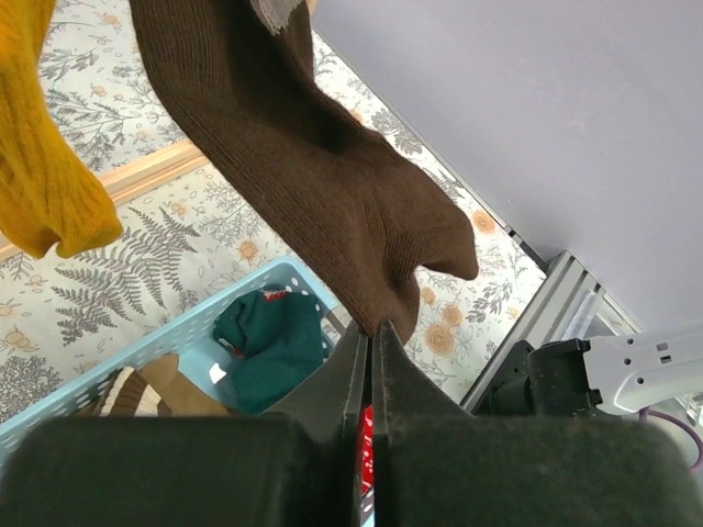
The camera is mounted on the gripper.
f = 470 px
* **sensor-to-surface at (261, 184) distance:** 13 cm
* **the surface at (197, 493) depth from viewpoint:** 3 cm
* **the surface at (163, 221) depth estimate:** 48 cm
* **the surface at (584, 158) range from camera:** 64 cm
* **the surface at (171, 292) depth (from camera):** 45 cm
